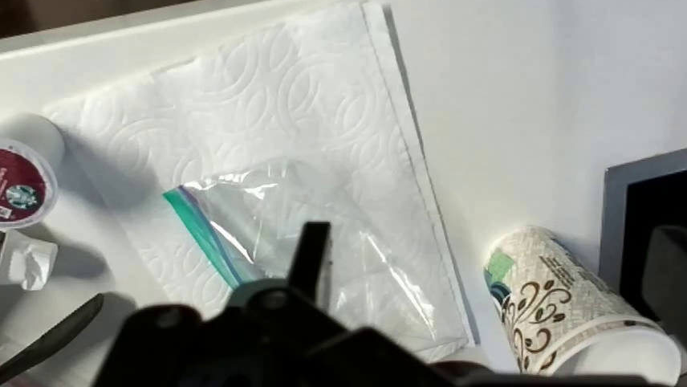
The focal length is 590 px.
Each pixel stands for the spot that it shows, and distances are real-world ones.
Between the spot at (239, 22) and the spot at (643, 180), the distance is 29.9 centimetres.
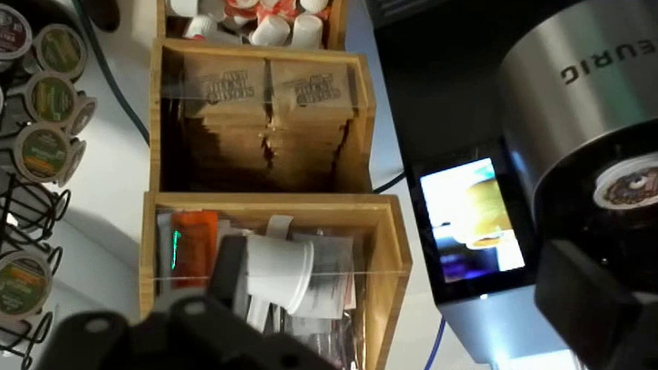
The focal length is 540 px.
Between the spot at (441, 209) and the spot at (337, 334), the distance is 12.6 centimetres.
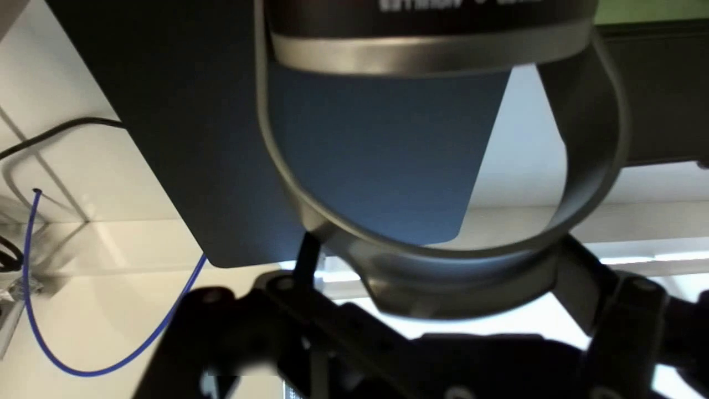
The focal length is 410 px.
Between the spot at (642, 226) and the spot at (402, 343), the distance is 105.3 centimetres.
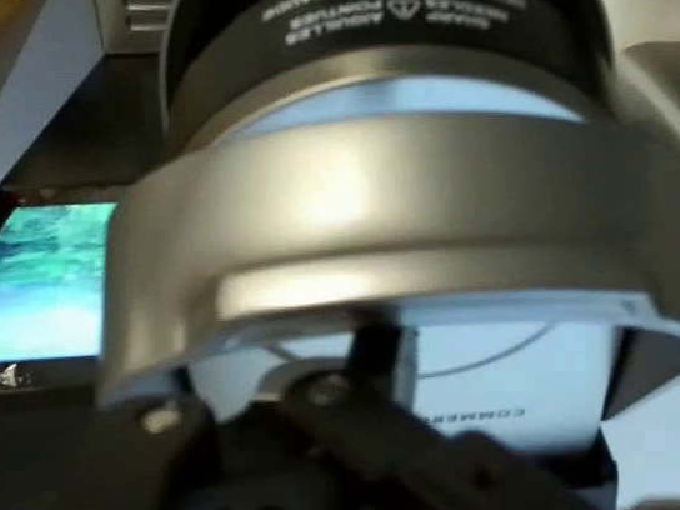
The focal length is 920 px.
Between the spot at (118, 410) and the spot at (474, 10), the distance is 10.9 centimetres.
